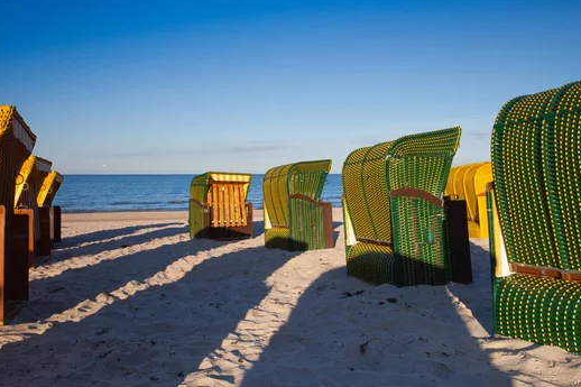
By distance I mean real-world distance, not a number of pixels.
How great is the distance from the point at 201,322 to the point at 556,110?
3.76 m

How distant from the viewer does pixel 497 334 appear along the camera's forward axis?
4051mm

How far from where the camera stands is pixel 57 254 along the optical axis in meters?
11.2

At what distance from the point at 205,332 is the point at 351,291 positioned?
84.4 inches

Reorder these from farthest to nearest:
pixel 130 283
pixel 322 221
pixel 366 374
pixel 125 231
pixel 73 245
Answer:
pixel 125 231 → pixel 73 245 → pixel 322 221 → pixel 130 283 → pixel 366 374

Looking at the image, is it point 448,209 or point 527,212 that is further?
point 448,209

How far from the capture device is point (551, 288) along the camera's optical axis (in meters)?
3.60

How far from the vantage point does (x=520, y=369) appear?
3257mm

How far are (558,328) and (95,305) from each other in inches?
194

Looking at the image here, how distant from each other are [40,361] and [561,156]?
13.9 ft

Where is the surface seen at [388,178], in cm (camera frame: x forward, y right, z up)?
(599, 118, 18)

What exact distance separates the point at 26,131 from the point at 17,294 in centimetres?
232

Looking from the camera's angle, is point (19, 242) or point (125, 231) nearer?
point (19, 242)

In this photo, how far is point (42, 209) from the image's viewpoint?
1047 cm

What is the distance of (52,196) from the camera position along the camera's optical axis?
49.5 feet

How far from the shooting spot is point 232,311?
559 centimetres

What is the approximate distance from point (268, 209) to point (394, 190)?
6.28 meters

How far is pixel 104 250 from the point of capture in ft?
38.9

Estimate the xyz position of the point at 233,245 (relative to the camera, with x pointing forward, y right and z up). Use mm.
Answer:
(12373, -1401, -1277)

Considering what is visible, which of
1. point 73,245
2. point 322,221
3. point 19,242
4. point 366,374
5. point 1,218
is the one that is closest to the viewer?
point 366,374

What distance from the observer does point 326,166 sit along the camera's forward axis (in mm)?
9772

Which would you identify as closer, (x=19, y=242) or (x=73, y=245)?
(x=19, y=242)

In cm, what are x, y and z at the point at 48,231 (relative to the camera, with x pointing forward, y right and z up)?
(1036, -499, -79)
